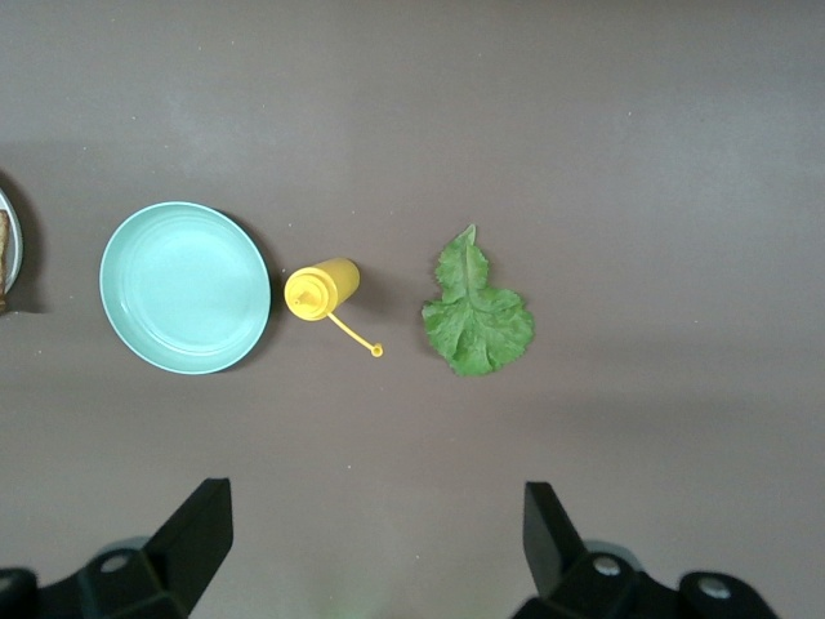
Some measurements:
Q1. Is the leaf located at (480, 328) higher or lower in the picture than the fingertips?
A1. higher

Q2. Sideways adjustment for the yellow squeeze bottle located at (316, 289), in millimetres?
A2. 71 mm left

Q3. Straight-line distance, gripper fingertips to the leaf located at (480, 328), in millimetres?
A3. 418 mm

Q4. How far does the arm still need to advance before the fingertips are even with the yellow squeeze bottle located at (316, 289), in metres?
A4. 0.272 m

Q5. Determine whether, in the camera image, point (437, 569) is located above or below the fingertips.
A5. below

